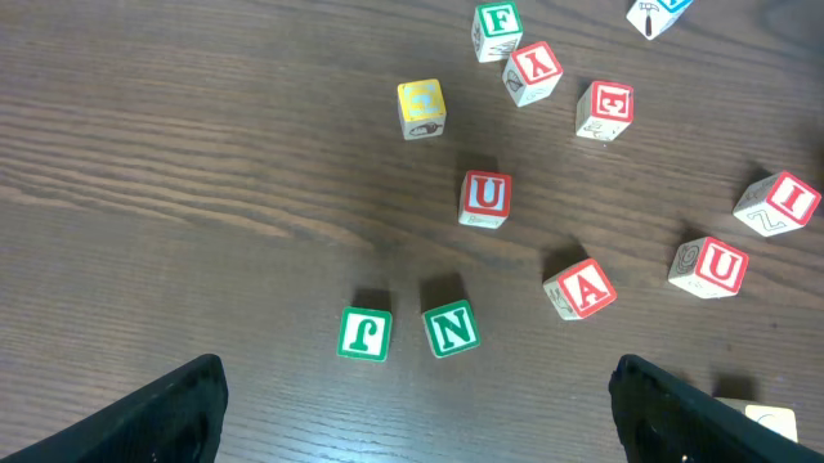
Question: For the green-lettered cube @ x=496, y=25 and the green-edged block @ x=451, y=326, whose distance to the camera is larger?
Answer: The green-lettered cube.

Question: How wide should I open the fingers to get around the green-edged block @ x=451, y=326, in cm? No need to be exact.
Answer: 3 cm.

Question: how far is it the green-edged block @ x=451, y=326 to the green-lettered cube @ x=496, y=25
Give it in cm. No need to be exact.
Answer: 22 cm.

